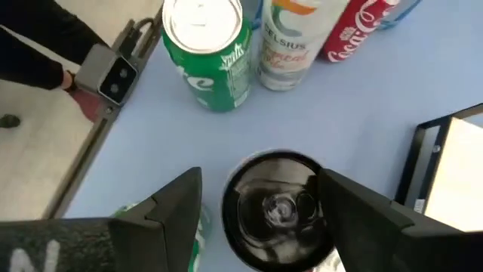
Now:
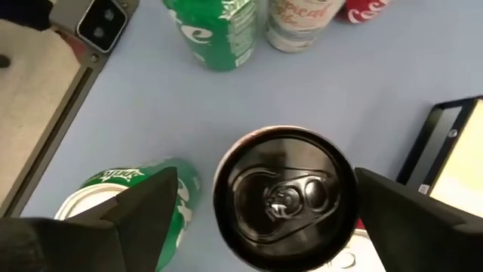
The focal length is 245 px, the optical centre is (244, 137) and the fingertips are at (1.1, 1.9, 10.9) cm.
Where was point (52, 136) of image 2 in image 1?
[75, 176]
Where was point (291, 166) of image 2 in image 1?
[284, 182]
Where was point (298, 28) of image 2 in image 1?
[285, 70]
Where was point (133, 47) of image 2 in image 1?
[143, 98]
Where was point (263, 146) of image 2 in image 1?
[261, 166]
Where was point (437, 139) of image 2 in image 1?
[425, 155]
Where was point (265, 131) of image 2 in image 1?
[262, 153]
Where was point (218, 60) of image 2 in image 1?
[219, 102]
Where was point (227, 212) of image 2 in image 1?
[233, 222]
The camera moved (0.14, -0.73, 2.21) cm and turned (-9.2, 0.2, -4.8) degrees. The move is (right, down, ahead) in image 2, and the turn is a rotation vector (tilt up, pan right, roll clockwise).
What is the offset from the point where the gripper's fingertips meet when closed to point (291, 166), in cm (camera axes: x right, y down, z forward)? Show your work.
In image 1: (284, 182)
Lens distortion: small
Corrected for the turn = (284, 182) rotated by (9.2, -0.2, 4.8) degrees = (280, 145)
Parallax in y = 145 − 166 = -21 px
Pixels from centre = 145 − 137 = 8 px
Depth = (focal length × move down − pixels from centre × move ahead) / parallax = (245 × (-0.73) − 8 × 2.21) / (-21) = (-178.85 − 17.68) / (-21) = -196.53 / (-21) = 9.4 cm
Right of the camera = (x − centre x) × depth / focal length = (291 − 244) × 9.4 / 245 = 1.8 cm
Down from the camera = (y − centre y) × depth / focal length = (166 − 137) × 9.4 / 245 = 1.1 cm
Offset = (right, down, depth) − fingertips = (1.8, 1.1, 9.4) − (1.1, 1.9, 10.9) = (0.7, -0.8, -1.5) cm
Is that point where the fingertips would close? maybe
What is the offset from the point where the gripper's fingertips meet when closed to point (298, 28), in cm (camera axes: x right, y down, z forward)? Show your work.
In image 1: (285, 70)
Lens distortion: small
Corrected for the turn = (285, 70) rotated by (9.2, -0.2, 4.8) degrees = (294, 29)
Parallax in x = 294 − 298 = -4 px, too small to triangulate
Depth by eye ≈ 19.0 cm
Right of the camera = (x − centre x) × depth / focal length = (298 − 244) × 19.0 / 245 = 4.2 cm
Down from the camera = (y − centre y) × depth / focal length = (28 − 137) × 19.0 / 245 = -8.5 cm
Offset = (right, down, depth) − fingertips = (4.2, -8.5, 19.0) − (1.1, 1.9, 10.9) = (3.1, -10.4, 8.1) cm
Is that point where the fingertips would close? no
